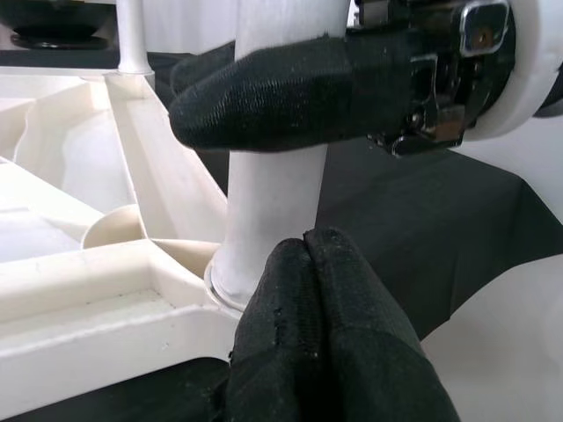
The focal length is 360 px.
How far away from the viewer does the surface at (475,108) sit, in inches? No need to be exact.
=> ~5 inches
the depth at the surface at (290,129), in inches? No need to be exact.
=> ~4 inches
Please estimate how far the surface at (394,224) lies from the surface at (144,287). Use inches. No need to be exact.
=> ~8 inches
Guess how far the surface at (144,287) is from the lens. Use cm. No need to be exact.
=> ~15 centimeters
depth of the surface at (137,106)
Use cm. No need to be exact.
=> ~41 centimeters
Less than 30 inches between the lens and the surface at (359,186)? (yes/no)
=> yes
